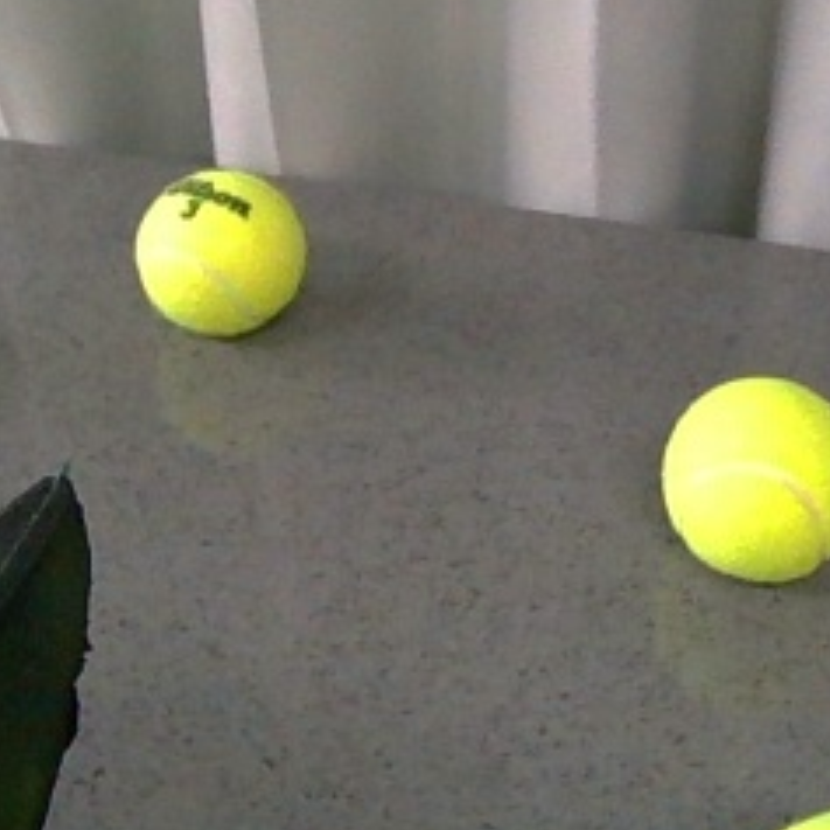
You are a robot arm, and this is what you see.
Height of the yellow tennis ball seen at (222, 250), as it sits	6.7 cm
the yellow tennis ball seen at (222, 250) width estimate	6.9 cm
